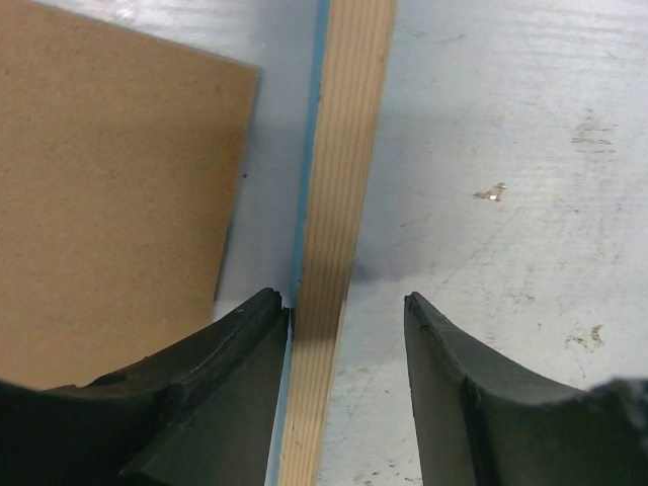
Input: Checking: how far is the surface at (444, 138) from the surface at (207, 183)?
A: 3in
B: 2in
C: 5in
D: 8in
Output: A
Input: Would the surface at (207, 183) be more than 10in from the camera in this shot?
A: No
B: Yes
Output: A
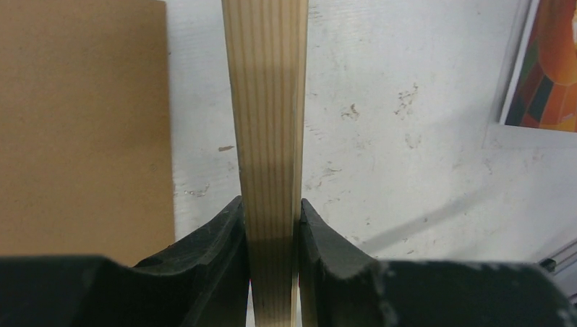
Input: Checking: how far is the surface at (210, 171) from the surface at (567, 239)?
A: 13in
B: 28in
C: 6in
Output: B
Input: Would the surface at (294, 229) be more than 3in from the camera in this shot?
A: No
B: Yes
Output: B
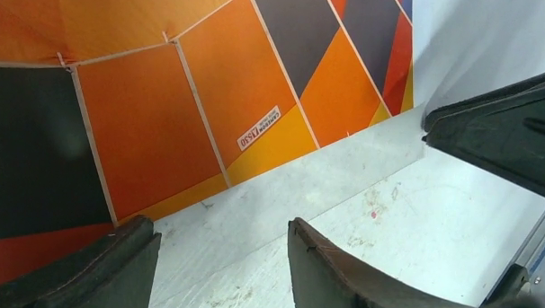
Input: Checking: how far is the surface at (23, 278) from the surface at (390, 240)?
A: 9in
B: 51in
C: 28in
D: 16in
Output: A
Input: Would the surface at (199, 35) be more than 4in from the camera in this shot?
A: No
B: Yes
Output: B
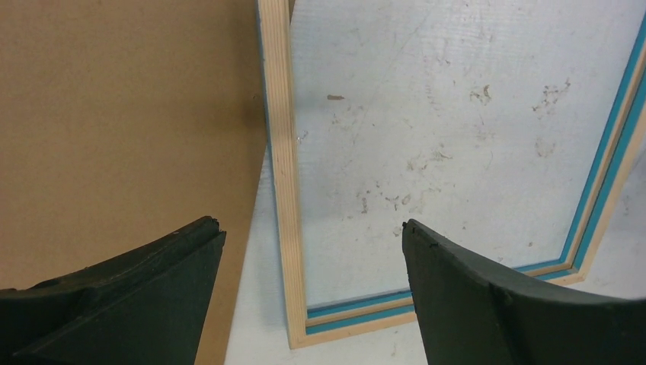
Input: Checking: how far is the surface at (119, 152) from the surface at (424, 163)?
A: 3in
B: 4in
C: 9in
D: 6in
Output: C
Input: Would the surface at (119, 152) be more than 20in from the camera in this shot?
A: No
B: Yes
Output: A
